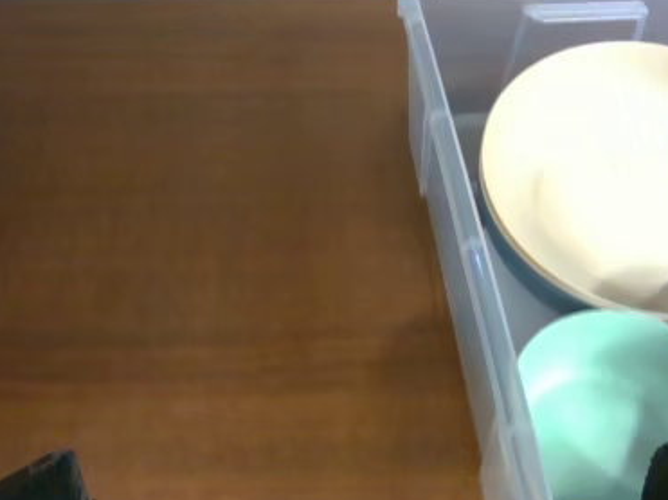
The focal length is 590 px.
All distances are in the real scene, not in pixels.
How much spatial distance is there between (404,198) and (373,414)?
16.9 cm

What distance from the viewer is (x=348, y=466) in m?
0.324

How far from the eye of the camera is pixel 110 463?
33.1 centimetres

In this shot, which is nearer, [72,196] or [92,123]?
[72,196]

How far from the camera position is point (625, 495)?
0.287m

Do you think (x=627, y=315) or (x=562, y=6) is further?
(x=562, y=6)

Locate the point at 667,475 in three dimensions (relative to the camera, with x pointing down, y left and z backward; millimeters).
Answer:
(35, -51, -85)

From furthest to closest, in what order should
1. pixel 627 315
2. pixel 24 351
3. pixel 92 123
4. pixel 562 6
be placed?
1. pixel 92 123
2. pixel 562 6
3. pixel 24 351
4. pixel 627 315

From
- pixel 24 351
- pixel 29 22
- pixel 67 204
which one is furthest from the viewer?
pixel 29 22

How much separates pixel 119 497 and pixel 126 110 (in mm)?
316

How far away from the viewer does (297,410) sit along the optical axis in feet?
1.131

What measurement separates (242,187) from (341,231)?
0.086m

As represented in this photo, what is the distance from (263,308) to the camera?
1.269 feet

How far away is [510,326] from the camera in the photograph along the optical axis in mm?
364

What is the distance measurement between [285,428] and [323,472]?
0.111 feet

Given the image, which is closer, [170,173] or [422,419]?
[422,419]

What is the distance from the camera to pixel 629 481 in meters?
0.292

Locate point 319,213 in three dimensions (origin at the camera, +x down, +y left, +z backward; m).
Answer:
(-0.027, 0.010, -0.432)

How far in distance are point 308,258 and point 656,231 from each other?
9.27 inches

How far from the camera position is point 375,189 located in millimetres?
444

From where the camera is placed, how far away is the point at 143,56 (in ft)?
1.789

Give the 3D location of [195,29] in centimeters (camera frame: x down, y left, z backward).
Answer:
(-20.7, 13.0, -56.8)

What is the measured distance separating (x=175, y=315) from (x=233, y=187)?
0.372 ft
